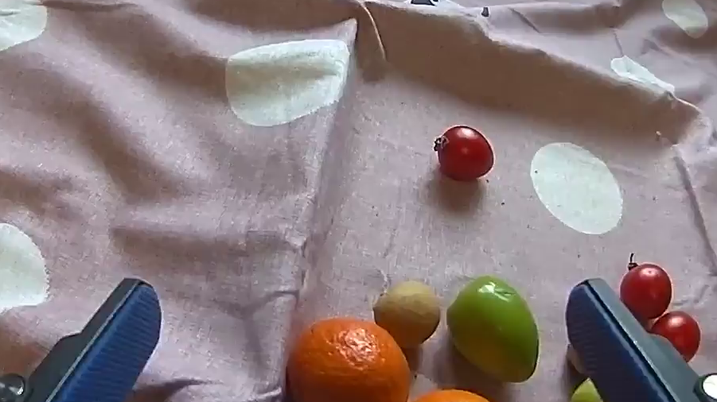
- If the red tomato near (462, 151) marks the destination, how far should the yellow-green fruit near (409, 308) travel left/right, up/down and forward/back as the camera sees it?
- 3.2 cm right; 5.8 cm up; 7.1 cm forward
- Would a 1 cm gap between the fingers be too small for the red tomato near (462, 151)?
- yes
